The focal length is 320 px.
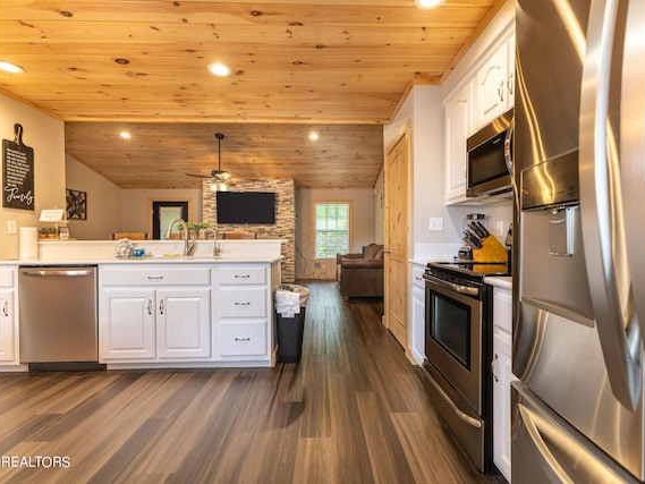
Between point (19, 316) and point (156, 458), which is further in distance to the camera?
point (19, 316)

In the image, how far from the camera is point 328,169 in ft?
23.2

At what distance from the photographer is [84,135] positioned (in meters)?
5.80

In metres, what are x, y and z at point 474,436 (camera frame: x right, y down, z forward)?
(0.70, 0.90, 1.48)

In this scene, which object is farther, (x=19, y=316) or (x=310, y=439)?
(x=19, y=316)

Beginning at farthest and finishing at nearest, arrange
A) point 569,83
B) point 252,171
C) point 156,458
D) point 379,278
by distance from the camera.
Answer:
point 252,171 → point 379,278 → point 156,458 → point 569,83

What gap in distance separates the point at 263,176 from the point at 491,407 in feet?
22.1

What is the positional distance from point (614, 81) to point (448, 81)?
7.80ft

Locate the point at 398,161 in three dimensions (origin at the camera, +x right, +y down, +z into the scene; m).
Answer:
(0.78, -0.82, 3.28)

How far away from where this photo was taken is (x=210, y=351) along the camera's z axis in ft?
8.53

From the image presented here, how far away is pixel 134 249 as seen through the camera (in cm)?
310

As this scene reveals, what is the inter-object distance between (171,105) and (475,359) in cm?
348

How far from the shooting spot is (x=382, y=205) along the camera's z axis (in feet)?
23.9

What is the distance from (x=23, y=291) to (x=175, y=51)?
216cm

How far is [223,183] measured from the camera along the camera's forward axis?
556 cm

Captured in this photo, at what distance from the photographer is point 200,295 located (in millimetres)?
2586

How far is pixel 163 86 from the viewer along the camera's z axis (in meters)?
2.89

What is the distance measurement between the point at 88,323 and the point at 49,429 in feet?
2.92

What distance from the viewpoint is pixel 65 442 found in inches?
68.7

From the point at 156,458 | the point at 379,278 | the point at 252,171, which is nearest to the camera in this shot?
the point at 156,458

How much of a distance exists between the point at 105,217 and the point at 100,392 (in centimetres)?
657

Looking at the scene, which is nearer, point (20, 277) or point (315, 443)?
point (315, 443)

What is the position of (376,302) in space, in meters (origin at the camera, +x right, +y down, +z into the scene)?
(0.88, 0.96, 5.19)
